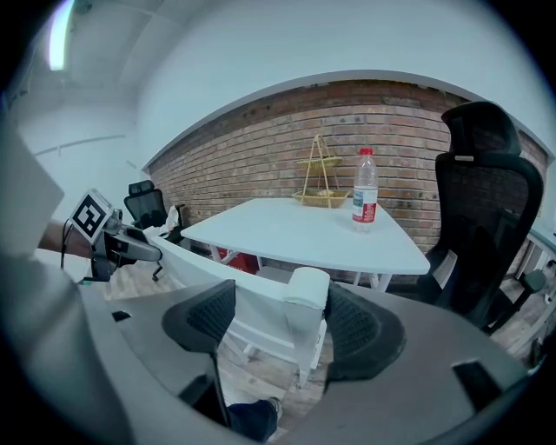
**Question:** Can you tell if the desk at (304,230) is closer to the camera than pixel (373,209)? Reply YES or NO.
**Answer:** NO

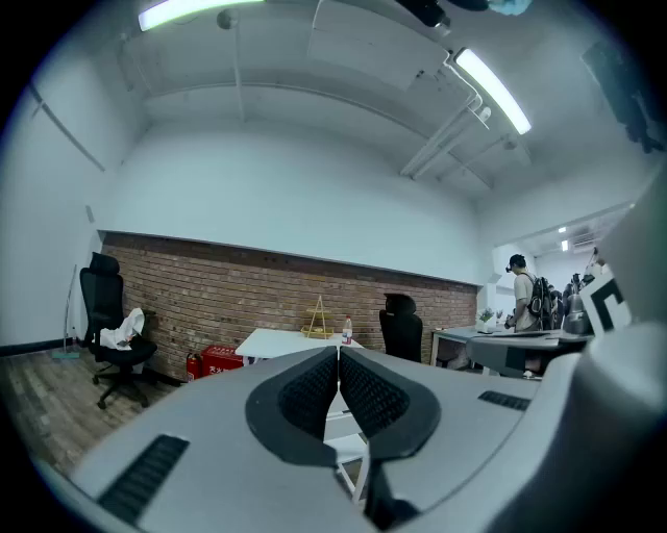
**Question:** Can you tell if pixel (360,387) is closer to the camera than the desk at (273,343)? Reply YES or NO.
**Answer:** YES

